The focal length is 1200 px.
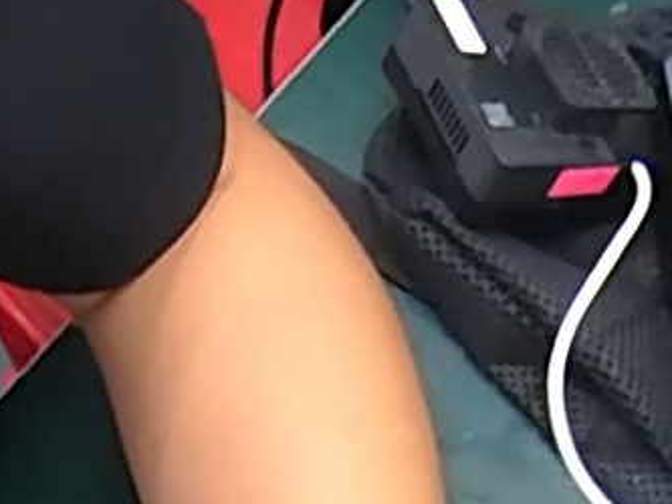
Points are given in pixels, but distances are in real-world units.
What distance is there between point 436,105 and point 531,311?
7.6 centimetres

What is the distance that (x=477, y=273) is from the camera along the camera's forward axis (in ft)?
1.31

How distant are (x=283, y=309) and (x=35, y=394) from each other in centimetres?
12.6

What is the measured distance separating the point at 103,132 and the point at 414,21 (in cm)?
14.2

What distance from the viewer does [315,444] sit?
29.5 cm

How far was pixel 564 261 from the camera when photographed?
0.41m

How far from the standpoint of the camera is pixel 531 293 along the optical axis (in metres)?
0.39

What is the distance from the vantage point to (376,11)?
18.81 inches

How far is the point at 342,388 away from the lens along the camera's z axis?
30.5 cm

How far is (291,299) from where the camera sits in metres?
0.32

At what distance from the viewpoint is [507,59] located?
411mm

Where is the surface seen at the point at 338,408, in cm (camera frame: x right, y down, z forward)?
(0.1, 3.9, 30.1)

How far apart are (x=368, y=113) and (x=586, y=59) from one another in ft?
0.37

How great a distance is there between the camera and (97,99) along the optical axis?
0.32m

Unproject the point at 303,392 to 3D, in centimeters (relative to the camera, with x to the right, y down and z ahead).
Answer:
(-0.8, 3.5, 30.2)

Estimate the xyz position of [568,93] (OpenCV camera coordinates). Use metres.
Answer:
(0.076, -0.052, 0.394)
